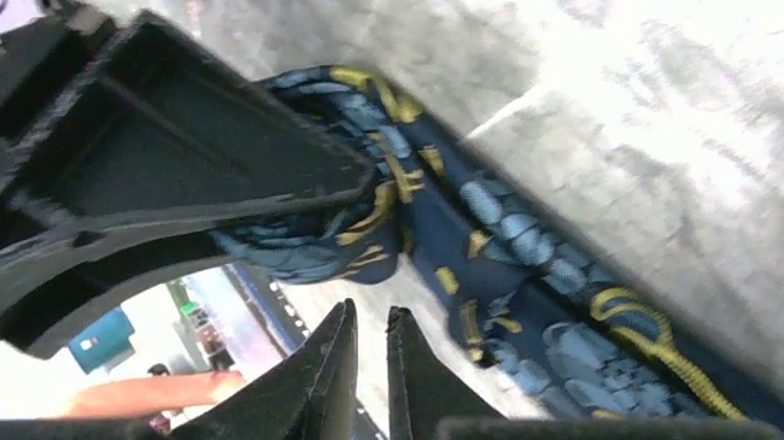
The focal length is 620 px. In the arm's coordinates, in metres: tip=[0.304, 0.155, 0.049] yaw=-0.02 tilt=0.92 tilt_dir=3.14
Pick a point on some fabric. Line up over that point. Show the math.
Fabric: pixel (548, 318)
Going straight down, the gripper lands at: (460, 261)
Offset right in the picture ≈ 0.028 m
Offset up in the picture ≈ 0.005 m (as if seen from straight overhead; perspective puts the point's pixel below the landing spot)
Picture right, in the arm's axes = (cos(yaw), sin(yaw)) = (cos(-0.02), sin(-0.02)) = (1.000, -0.020)
Picture up, in the arm's axes = (-sin(yaw), cos(yaw)) = (0.020, 1.000)
Move = offset right × picture right + offset up × picture up = 0.028 × (1.000, -0.020) + 0.005 × (0.020, 1.000) = (0.028, 0.004) m
Target = tip + move = (0.304, 0.155) + (0.028, 0.004) = (0.332, 0.159) m
Length of the move = √(0.028² + 0.004²) = 0.028 m
Lined up already (within 0.02 m)? 0.028 ≥ 0.02, so no
